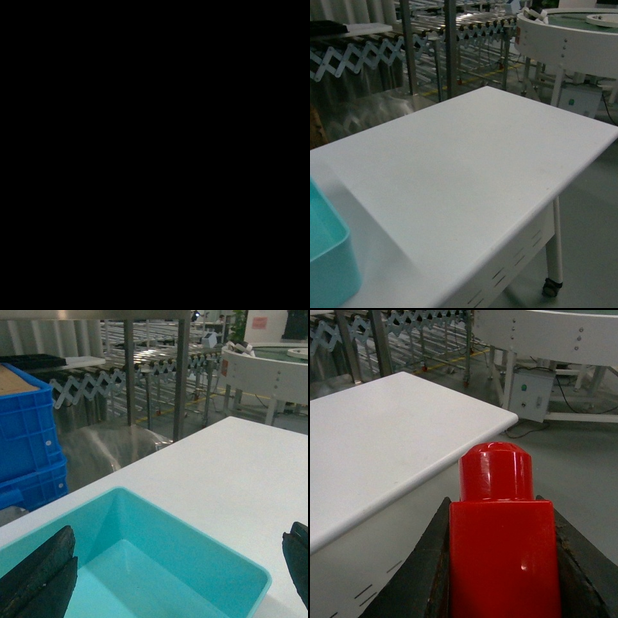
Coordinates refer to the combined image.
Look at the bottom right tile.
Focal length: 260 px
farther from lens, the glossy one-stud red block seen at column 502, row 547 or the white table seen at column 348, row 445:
the white table
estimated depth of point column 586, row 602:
0.061 m
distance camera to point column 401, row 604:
0.057 m
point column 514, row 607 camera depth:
0.069 m
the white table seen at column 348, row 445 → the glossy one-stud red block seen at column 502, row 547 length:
0.558 m
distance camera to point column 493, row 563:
0.071 m
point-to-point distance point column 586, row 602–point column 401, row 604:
0.043 m
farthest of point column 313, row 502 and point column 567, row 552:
point column 313, row 502
